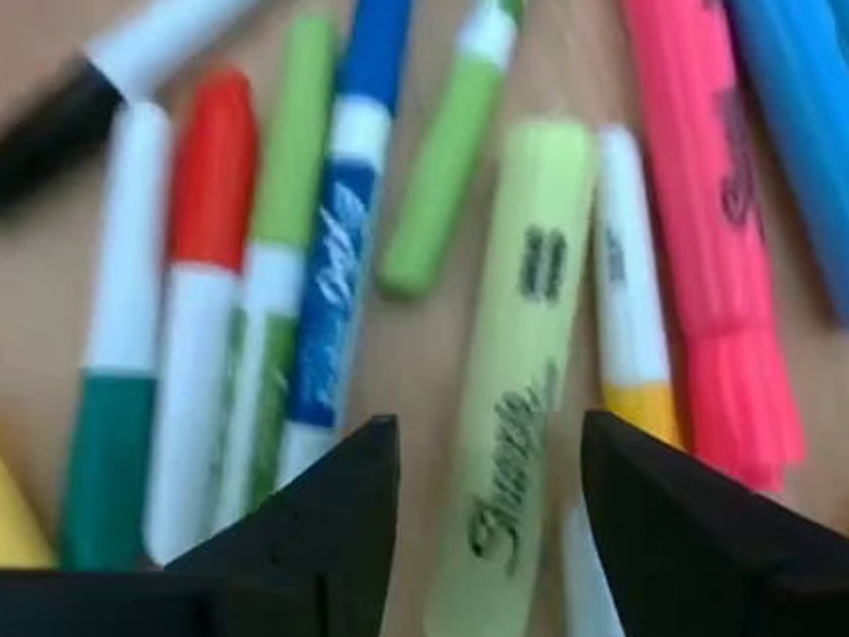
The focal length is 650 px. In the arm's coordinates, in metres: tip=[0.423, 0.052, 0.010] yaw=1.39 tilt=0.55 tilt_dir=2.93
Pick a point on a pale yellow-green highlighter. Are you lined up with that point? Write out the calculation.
Pale yellow-green highlighter: pixel (510, 404)
Where the gripper would land: (483, 435)
Gap right in the image ≈ 0.004 m
Gap up in the image ≈ 0.006 m
Image right, in the arm's axes = (cos(yaw), sin(yaw)) = (cos(1.39), sin(1.39)) = (0.180, 0.984)
Image up, in the arm's axes = (-sin(yaw), cos(yaw)) = (-0.984, 0.180)
Move = gap right * image right + gap up * image up = 0.004 * (0.180, 0.984) + 0.006 * (-0.984, 0.180) = (-0.005, 0.005) m
Target = tip + move = (0.423, 0.052) + (-0.005, 0.005) = (0.418, 0.057) m
Distance to move = sqrt((-0.005)^2 + 0.005^2) = 0.007 m
Lined up (within 0.02 m)? 0.007 < 0.02, so yes
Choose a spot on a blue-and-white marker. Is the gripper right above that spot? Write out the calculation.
Blue-and-white marker: pixel (350, 224)
Where the gripper would land: (483, 435)
Gap right in the image ≈ -0.024 m
Gap up in the image ≈ 0.039 m
Image right, in the arm's axes = (cos(yaw), sin(yaw)) = (cos(1.39), sin(1.39)) = (0.180, 0.984)
Image up, in the arm's axes = (-sin(yaw), cos(yaw)) = (-0.984, 0.180)
Move = gap right * image right + gap up * image up = -0.024 * (0.180, 0.984) + 0.039 * (-0.984, 0.180) = (-0.043, -0.017) m
Target = tip + move = (0.423, 0.052) + (-0.043, -0.017) = (0.380, 0.035) m
Distance to move = sqrt((-0.043)^2 + (-0.017)^2) = 0.046 m
Lined up (within 0.02 m)? 0.046 >= 0.02, so no
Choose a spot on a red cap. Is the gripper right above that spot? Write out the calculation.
Red cap: pixel (212, 174)
Where the gripper would land: (483, 435)
Gap right in the image ≈ -0.050 m
Gap up in the image ≈ 0.048 m
Image right, in the arm's axes = (cos(yaw), sin(yaw)) = (cos(1.39), sin(1.39)) = (0.180, 0.984)
Image up, in the arm's axes = (-sin(yaw), cos(yaw)) = (-0.984, 0.180)
Move = gap right * image right + gap up * image up = -0.050 * (0.180, 0.984) + 0.048 * (-0.984, 0.180) = (-0.056, -0.041) m
Target = tip + move = (0.423, 0.052) + (-0.056, -0.041) = (0.367, 0.011) m
Distance to move = sqrt((-0.056)^2 + (-0.041)^2) = 0.069 m
Lined up (within 0.02 m)? 0.069 >= 0.02, so no
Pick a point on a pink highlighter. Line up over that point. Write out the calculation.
Pink highlighter: pixel (700, 202)
Where the gripper would land: (483, 435)
Gap right in the image ≈ 0.041 m
Gap up in the image ≈ 0.043 m
Image right, in the arm's axes = (cos(yaw), sin(yaw)) = (cos(1.39), sin(1.39)) = (0.180, 0.984)
Image up, in the arm's axes = (-sin(yaw), cos(yaw)) = (-0.984, 0.180)
Move = gap right * image right + gap up * image up = 0.041 * (0.180, 0.984) + 0.043 * (-0.984, 0.180) = (-0.035, 0.048) m
Target = tip + move = (0.423, 0.052) + (-0.035, 0.048) = (0.388, 0.100) m
Distance to move = sqrt((-0.035)^2 + 0.048^2) = 0.059 m
Lined up before the move (within 0.02 m)? 0.059 >= 0.02, so no
